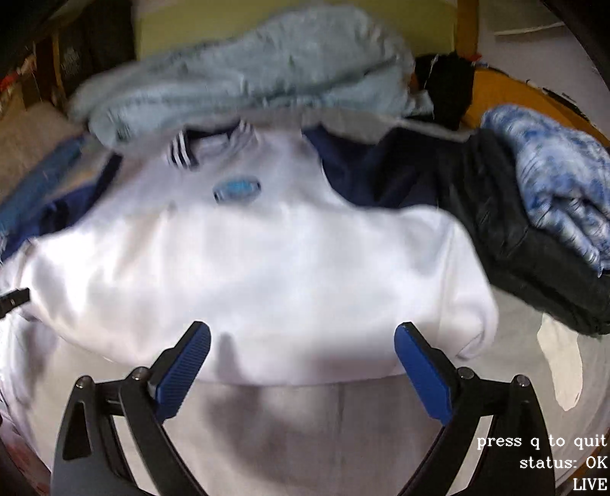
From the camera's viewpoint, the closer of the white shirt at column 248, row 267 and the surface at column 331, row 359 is the surface at column 331, row 359.
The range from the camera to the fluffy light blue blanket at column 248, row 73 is 17.4 in.
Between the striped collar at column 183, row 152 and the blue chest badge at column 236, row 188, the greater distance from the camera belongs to the striped collar.
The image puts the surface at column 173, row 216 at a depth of 7.9 in.
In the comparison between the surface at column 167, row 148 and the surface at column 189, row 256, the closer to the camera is the surface at column 189, row 256.
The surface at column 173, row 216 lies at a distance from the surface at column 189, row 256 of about 2.1 in.
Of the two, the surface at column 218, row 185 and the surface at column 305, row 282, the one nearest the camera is the surface at column 305, row 282.
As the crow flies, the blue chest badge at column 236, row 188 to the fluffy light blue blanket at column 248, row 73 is 16.6 in.
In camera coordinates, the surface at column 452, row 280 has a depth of 5.1 in.
